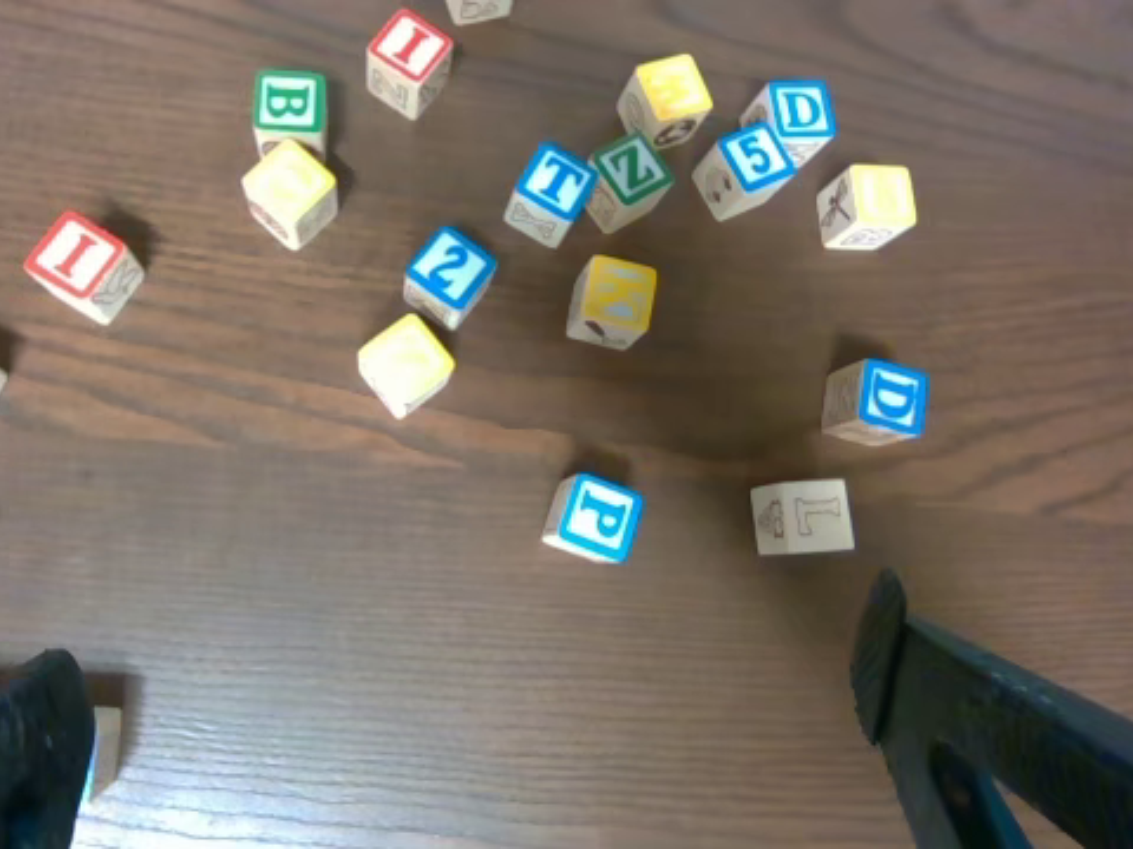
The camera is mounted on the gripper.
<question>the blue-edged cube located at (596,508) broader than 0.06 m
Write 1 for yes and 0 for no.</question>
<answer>0</answer>
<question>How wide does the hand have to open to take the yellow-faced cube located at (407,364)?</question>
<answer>My estimate is 0.035 m.</answer>
